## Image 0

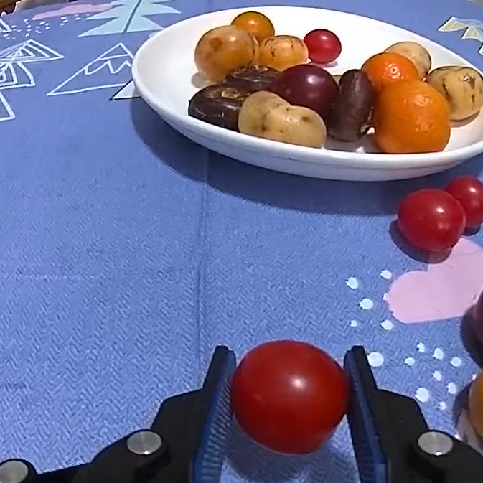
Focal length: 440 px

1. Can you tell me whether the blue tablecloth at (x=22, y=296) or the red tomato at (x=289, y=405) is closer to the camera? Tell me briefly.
Closer: the red tomato
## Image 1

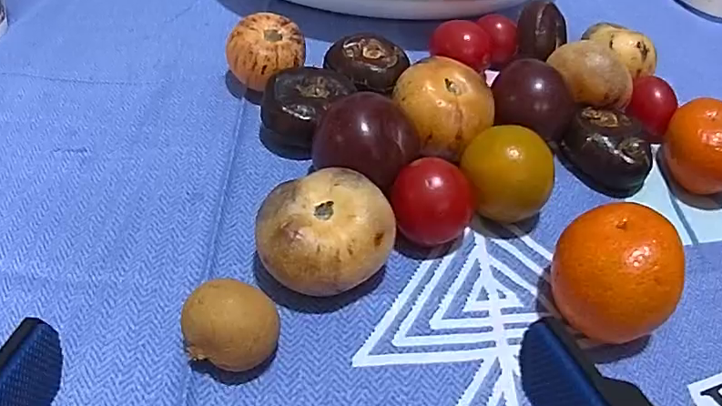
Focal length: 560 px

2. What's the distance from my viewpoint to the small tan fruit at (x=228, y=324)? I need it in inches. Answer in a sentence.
I'd say 6.0 inches.
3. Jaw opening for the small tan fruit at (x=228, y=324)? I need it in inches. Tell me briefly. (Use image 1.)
About 1.1 inches, judging by the image.
